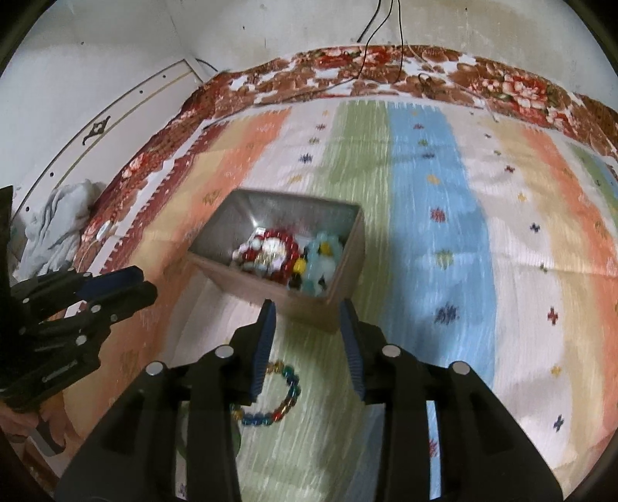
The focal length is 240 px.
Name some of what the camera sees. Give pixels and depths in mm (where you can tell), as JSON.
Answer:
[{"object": "multicoloured bead bracelet", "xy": [284, 398]}, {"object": "red bead bracelet", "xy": [276, 247]}, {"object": "small open box", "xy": [340, 286], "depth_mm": 171}, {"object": "crumpled grey cloth", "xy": [58, 228]}, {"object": "pale blue bead bracelet", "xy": [323, 259]}, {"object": "striped cloth", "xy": [444, 232], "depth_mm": 228}]

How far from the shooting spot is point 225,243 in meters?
0.249

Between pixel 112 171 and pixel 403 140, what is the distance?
91.0 centimetres

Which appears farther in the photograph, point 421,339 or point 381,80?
point 381,80

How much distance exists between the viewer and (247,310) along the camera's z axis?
23.0 cm

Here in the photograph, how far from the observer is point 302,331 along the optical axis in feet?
0.679

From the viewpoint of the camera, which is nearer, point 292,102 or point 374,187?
point 374,187

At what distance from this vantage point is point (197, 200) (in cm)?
36.6

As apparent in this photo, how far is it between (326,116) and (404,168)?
0.240 metres

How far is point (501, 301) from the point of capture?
0.170m

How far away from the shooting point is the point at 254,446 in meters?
0.149

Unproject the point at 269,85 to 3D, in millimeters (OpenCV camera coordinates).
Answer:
(-133, -540, 639)

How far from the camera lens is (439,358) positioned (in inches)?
6.23

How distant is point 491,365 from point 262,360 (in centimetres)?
19.4

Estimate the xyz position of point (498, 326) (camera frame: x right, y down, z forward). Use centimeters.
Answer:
(17.5, 7.1, 15.8)

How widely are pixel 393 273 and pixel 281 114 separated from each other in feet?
1.521

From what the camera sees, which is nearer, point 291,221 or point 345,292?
point 345,292

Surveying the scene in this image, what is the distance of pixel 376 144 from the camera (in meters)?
0.351
